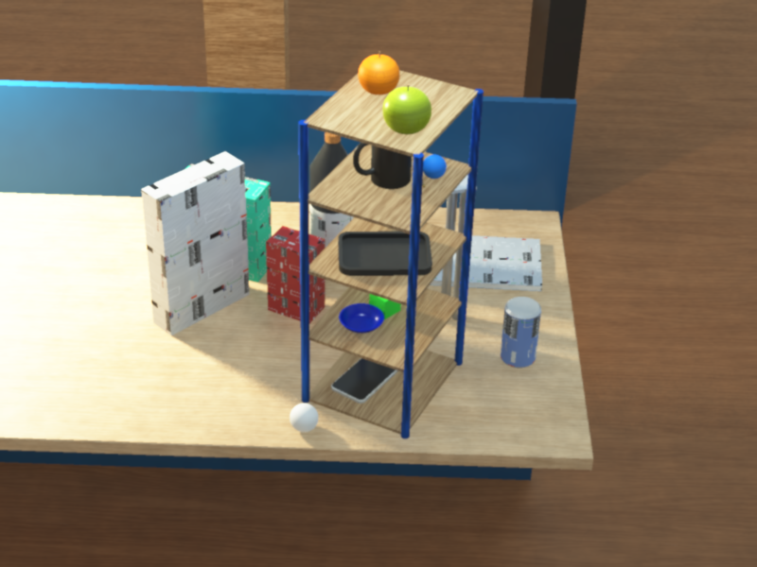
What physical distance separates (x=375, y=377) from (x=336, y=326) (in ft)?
0.499

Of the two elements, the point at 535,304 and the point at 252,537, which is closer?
the point at 535,304

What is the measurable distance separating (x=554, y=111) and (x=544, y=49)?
1.307 meters

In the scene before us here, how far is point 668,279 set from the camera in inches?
166.30

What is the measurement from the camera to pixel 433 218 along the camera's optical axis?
301.7 centimetres

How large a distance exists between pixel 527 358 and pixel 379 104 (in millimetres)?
619

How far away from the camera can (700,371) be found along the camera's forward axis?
388.3cm

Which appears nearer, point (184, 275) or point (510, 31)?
point (184, 275)

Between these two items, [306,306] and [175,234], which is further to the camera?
[175,234]

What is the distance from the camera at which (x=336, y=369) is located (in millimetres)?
2602

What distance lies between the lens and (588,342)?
3974 millimetres

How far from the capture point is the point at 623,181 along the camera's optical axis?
183.12 inches

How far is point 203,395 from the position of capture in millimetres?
2546

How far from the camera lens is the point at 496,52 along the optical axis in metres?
5.361

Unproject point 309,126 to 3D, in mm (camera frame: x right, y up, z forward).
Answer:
(-106, 244, 2199)

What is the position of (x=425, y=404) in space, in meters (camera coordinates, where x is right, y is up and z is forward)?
(0.083, -0.216, 2.530)

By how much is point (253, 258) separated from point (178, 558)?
88.3 centimetres
